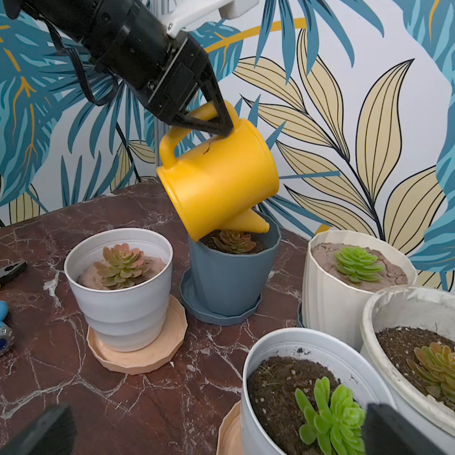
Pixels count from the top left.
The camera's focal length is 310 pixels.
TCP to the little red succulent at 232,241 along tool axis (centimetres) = 32.0
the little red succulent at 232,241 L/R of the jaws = right
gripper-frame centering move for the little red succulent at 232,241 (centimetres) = right by 1.7, down by 9.8
